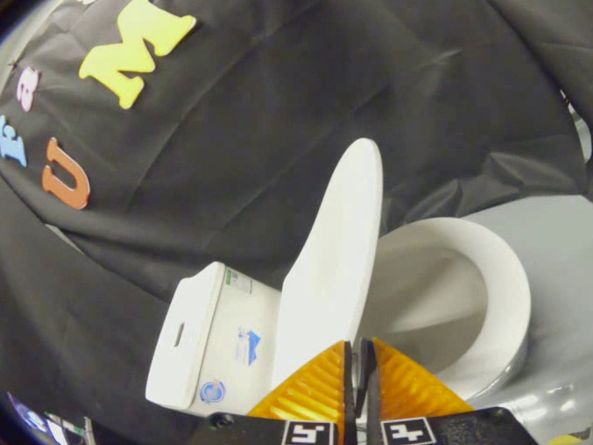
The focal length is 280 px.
Prompt: Estimate depth: the white tank at pixel (x=200, y=341).
A. 67.1 in B. 17.6 in C. 34.4 in
Response: B.

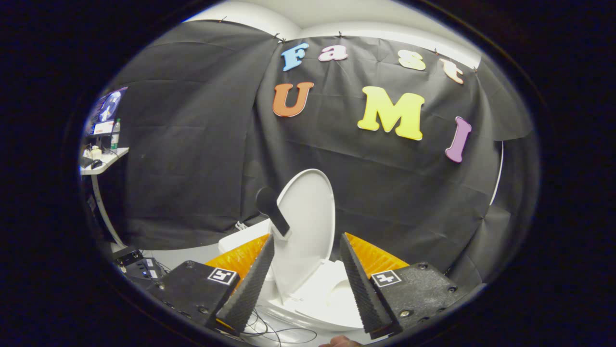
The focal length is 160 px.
Prompt: Estimate depth: the dark handle at pixel (x=273, y=209).
A. 57.1 in B. 17.2 in C. 31.3 in D. 9.4 in
Response: D.

